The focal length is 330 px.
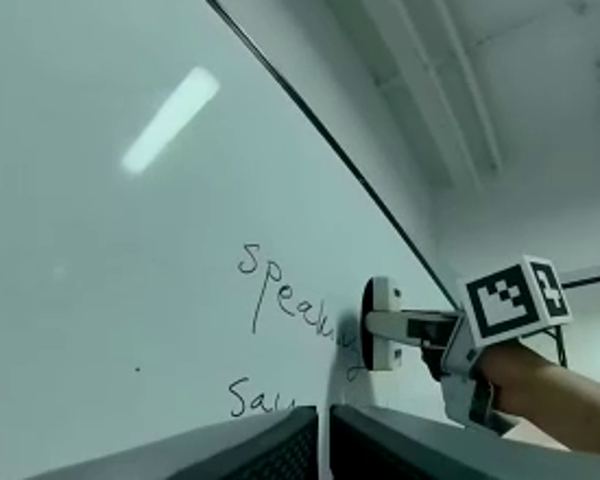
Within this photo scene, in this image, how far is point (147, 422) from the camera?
0.632 feet

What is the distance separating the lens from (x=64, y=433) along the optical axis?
0.153m

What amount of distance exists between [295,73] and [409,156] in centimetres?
146.9

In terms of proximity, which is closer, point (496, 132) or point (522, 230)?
point (522, 230)

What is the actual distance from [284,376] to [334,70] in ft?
5.495

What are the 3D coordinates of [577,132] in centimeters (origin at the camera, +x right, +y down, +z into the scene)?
(219.5, -89.1, 208.1)

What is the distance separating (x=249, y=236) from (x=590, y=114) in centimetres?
297.0

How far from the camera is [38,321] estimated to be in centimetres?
16.2

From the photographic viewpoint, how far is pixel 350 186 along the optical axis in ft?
1.669

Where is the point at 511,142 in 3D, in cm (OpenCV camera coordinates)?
(171.2, -80.9, 234.3)

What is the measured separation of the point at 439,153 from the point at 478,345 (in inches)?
102.62

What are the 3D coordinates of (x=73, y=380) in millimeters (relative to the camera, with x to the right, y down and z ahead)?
(-136, 83, 167)

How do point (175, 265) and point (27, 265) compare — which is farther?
point (175, 265)

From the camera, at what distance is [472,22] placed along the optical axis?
5.731 ft

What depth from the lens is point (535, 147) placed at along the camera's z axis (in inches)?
90.40

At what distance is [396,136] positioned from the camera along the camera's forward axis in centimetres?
228.5

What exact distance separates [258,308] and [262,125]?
213mm

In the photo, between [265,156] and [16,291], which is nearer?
[16,291]

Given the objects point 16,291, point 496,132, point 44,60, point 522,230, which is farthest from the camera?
point 496,132

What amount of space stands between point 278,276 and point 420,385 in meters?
0.374

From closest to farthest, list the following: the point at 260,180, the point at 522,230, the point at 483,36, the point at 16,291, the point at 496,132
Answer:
the point at 16,291 → the point at 260,180 → the point at 483,36 → the point at 522,230 → the point at 496,132

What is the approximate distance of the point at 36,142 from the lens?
18.4 cm

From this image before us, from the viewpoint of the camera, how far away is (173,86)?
0.286 meters
